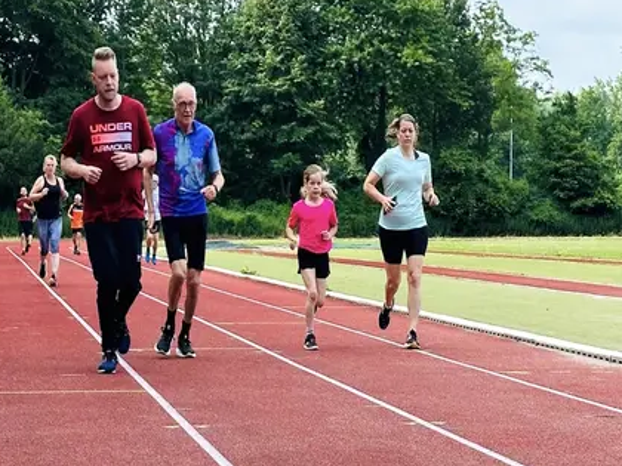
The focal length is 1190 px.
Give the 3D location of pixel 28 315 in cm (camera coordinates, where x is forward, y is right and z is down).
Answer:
(1428, -334, 98)

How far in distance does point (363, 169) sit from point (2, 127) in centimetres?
2428

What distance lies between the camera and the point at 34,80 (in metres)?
74.5

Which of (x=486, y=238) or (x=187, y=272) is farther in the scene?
(x=486, y=238)

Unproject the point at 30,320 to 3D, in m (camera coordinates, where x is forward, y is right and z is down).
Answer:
(13.70, -3.19, 0.99)

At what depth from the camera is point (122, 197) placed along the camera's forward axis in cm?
879

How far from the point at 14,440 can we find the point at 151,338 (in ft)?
18.2

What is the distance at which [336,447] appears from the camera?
627 cm

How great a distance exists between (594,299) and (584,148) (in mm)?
57474

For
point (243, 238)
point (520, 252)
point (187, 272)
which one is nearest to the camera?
point (187, 272)

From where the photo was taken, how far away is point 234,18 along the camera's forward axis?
2883 inches

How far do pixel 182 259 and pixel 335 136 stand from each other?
2350 inches

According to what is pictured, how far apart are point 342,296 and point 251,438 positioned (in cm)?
1076

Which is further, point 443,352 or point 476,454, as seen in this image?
point 443,352

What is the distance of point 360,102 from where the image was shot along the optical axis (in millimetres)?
70515

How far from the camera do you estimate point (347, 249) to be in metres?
44.5

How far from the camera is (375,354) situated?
34.6ft

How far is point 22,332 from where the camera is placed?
40.5 ft

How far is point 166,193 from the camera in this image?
977 cm

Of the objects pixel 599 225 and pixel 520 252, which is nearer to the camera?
pixel 520 252

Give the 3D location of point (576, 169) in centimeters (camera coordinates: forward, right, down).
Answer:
(7254, 1632, -391)

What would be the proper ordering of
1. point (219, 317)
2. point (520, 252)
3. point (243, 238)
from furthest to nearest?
point (243, 238) → point (520, 252) → point (219, 317)

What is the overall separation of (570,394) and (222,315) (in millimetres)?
7066
